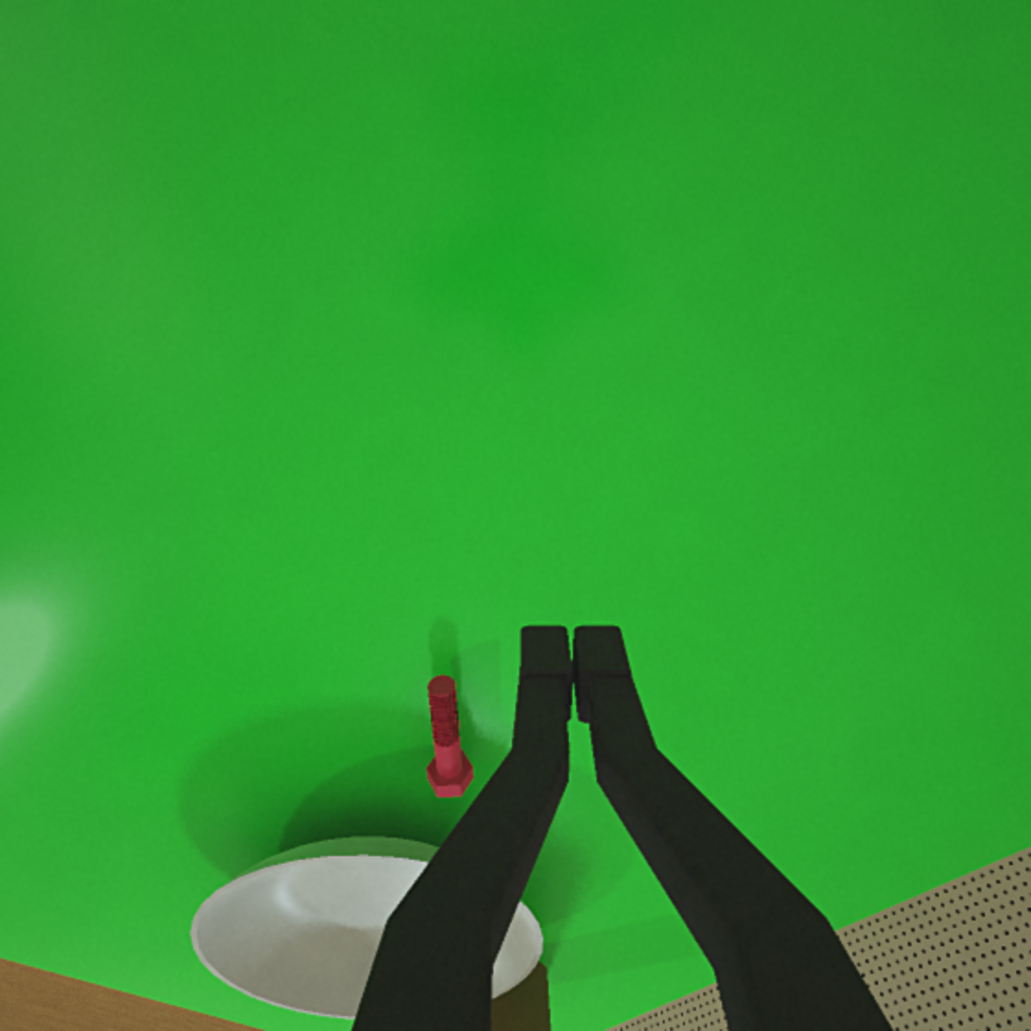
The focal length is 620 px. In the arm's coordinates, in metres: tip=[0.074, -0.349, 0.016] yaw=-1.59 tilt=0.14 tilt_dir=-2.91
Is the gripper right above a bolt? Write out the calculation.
Bolt: pixel (446, 737)
Going straight down, the gripper lands at: (539, 437)
Offset right in the image ≈ -0.038 m
Offset up in the image ≈ -0.134 m
Image right, in the arm's axes = (cos(yaw), sin(yaw)) = (cos(-1.59), sin(-1.59)) = (-0.019, -1.000)
Image up, in the arm's axes = (-sin(yaw), cos(yaw)) = (1.000, -0.019)
Move = offset right × image right + offset up × image up = -0.038 × (-0.019, -1.000) + (-0.134) × (1.000, -0.019) = (-0.133, 0.041) m
New position = tip + move = (0.074, -0.349) + (-0.133, 0.041) = (-0.059, -0.308) m
Length of the move = √((-0.133)² + 0.041²) = 0.139 m
Lined up (within 0.02 m)? 0.139 ≥ 0.02, so no
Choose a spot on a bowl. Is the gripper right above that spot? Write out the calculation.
Bowl: pixel (326, 925)
Going straight down, the gripper lands at: (539, 437)
Offset right in the image ≈ -0.123 m
Offset up in the image ≈ -0.315 m
Image right, in the arm's axes = (cos(yaw), sin(yaw)) = (cos(-1.59), sin(-1.59)) = (-0.019, -1.000)
Image up, in the arm's axes = (-sin(yaw), cos(yaw)) = (1.000, -0.019)
Move = offset right × image right + offset up × image up = -0.123 × (-0.019, -1.000) + (-0.315) × (1.000, -0.019) = (-0.313, 0.129) m
New position = tip + move = (0.074, -0.349) + (-0.313, 0.129) = (-0.239, -0.220) m
Length of the move = √((-0.313)² + 0.129²) = 0.339 m
Lined up (within 0.02 m)? 0.339 ≥ 0.02, so no
